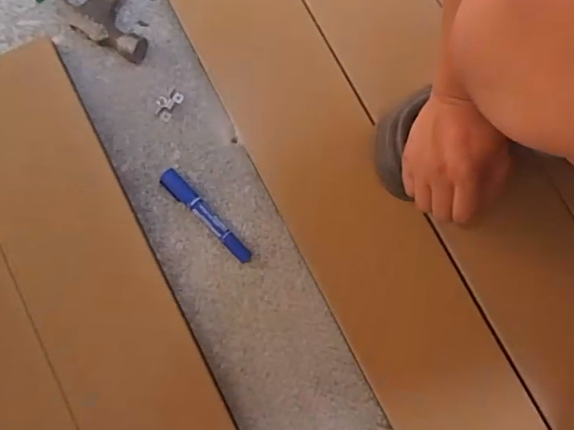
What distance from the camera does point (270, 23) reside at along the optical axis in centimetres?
58.8

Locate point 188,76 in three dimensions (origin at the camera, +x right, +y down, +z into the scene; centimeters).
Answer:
(-12.3, -17.2, 59.7)

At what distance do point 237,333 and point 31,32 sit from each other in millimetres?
457

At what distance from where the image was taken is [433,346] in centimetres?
54.3

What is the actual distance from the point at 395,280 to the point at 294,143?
0.19m

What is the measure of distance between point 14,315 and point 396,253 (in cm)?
47.3

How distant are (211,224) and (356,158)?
0.18 metres

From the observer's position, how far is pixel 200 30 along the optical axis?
57.7cm

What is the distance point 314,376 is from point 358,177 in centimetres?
23.1

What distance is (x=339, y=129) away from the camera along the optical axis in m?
0.56

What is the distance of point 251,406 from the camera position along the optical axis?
0.54 m

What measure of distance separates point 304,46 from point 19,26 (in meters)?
0.36

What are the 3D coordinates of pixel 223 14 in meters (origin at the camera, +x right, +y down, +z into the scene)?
(-0.078, -0.245, 0.585)

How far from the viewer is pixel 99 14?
59.1 cm

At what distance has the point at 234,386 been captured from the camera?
542mm

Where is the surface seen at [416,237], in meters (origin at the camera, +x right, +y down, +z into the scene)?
(0.145, 0.026, 0.544)

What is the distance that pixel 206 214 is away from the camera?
55.3 cm

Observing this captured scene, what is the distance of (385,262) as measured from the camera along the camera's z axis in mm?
542
